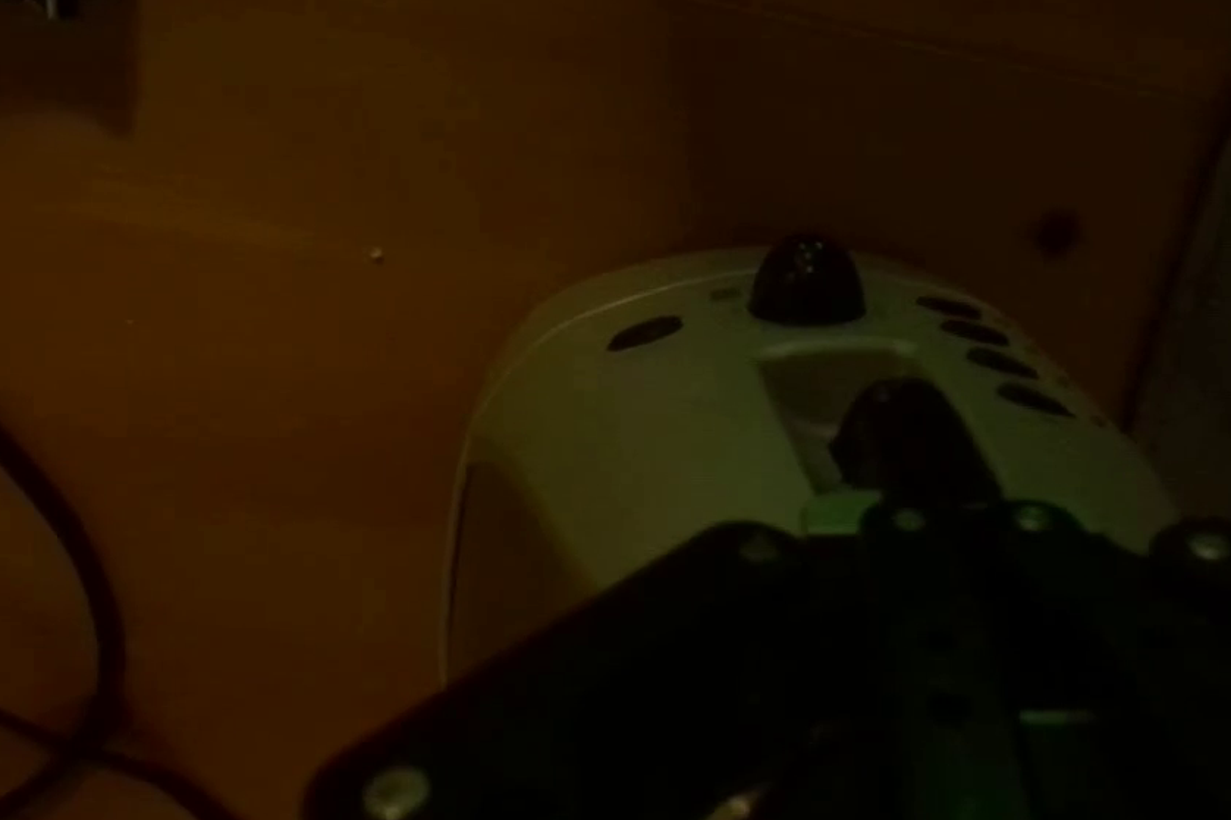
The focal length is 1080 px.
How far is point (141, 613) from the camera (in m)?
0.307
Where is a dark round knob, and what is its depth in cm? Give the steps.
Location: (809, 283)
Endpoints: (754, 280), (860, 280)
Apparent span = 860 - 754 = 106 px
Real span ≈ 2.4 cm
Distance = focal length × real span / apparent span = 1080 × 2.4 / 106 = 24.5 cm
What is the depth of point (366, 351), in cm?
29.3
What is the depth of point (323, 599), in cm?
31.6
